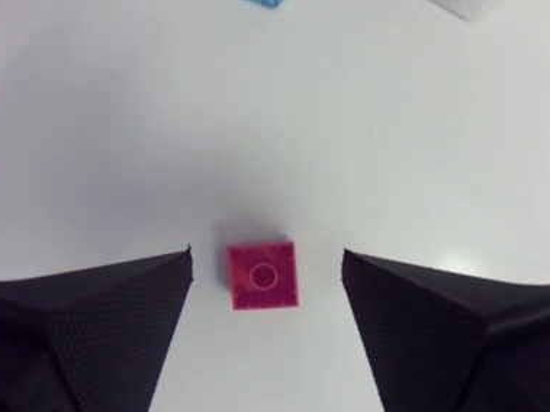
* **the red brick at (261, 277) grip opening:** 3.1 centimetres
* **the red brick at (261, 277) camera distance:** 15.2 centimetres
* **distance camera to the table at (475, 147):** 17.3 centimetres
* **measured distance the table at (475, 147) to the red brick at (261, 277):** 14.6 centimetres
